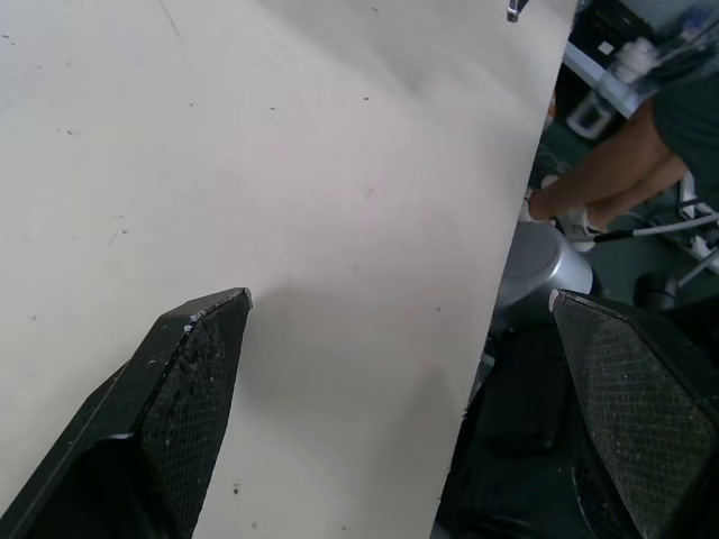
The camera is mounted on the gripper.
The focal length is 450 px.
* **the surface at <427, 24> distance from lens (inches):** 7.4
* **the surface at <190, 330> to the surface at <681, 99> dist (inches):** 43.3
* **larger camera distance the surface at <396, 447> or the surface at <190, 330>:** surface at <396, 447>
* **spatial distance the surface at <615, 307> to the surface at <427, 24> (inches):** 6.2
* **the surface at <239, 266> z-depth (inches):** 4.3
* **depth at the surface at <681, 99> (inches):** 34.4
